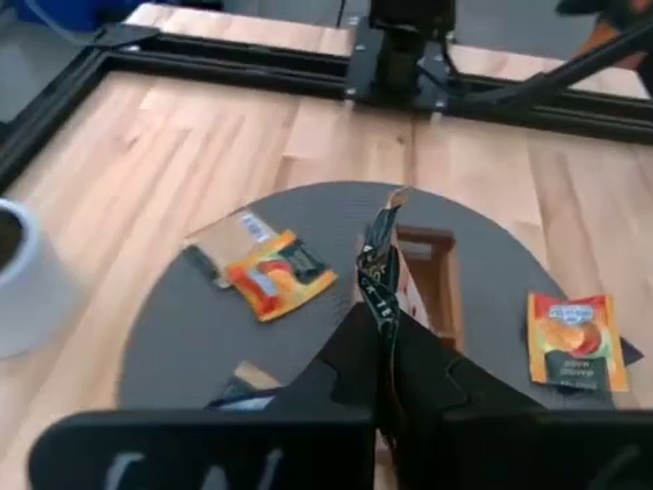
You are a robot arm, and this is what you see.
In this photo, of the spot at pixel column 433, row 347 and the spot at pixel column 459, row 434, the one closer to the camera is the spot at pixel column 459, row 434.
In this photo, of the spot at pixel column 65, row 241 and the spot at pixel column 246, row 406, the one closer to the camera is the spot at pixel column 246, row 406.
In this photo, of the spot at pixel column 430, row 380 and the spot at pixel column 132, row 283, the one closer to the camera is the spot at pixel column 430, row 380.
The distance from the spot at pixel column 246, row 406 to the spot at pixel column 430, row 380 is 10.2 inches.
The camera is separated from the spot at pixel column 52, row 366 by 12.8 inches.
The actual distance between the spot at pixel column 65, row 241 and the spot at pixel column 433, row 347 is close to 15.9 inches.
